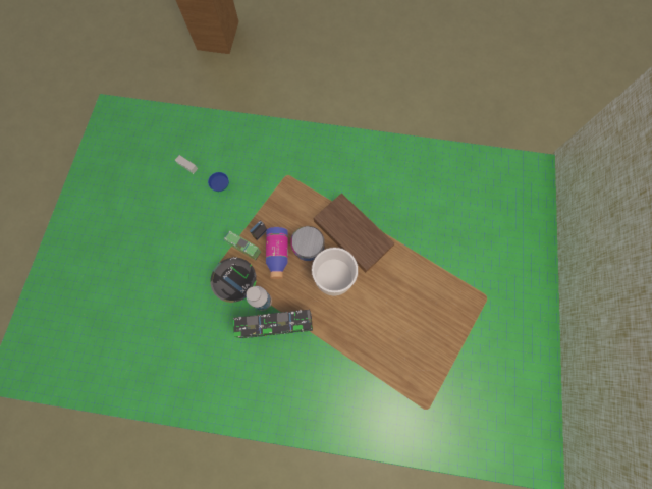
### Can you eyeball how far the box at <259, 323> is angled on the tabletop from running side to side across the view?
6°

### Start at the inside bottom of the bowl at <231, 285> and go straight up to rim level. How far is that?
39 mm

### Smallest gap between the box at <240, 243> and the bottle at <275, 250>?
16 mm

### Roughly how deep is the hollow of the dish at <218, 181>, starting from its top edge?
13 mm

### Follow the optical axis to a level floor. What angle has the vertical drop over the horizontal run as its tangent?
74°

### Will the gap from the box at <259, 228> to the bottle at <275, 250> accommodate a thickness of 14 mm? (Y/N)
N

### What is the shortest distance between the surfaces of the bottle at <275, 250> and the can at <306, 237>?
8 mm

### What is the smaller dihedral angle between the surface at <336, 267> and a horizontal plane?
0°

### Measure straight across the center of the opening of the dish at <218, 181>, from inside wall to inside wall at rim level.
53 mm

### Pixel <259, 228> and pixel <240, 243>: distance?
58 mm

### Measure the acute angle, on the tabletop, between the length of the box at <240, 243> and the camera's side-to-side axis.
31°

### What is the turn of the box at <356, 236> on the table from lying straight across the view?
46°

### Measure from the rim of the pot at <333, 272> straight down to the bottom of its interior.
78 mm

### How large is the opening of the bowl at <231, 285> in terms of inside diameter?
101 mm

